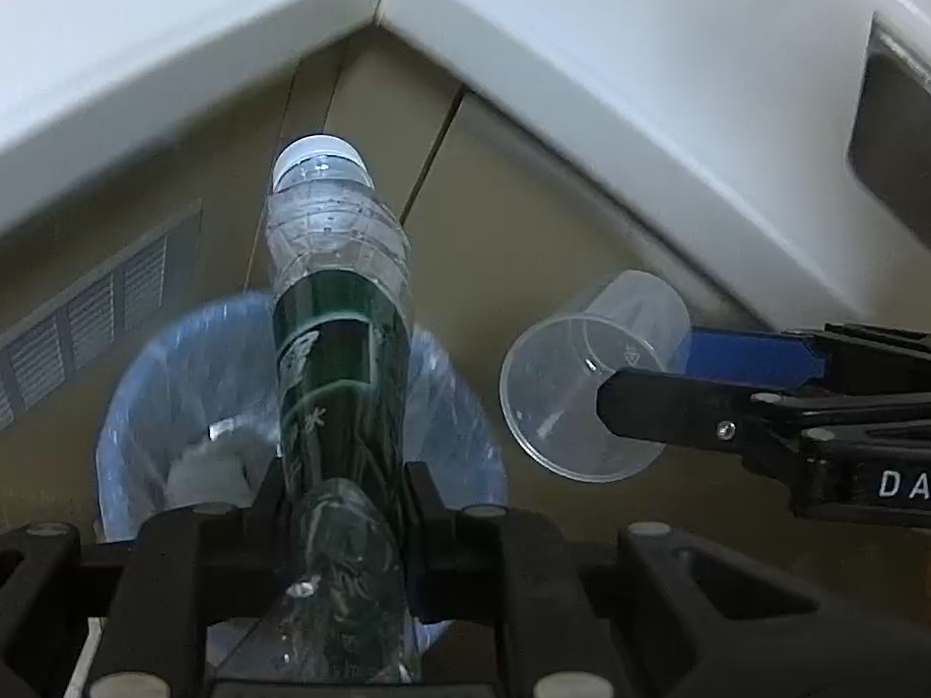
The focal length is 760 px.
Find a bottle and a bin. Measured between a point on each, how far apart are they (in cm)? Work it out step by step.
Bottle: at (338, 341), depth ~ 13.7 cm
Bin: at (160, 402), depth ~ 46.1 cm
Gap across the image ~ 13.2 cm
Depth gap = 46.1 - 13.7 = 32.4 cm
Straight-line distance = sqrt(gap across the image**2 + depth gap**2) = sqrt(13.2**2 + 32.4**2) = 35.0 cm
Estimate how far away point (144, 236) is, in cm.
36.7
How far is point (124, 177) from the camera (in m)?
0.319
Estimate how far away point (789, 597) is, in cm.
7.2
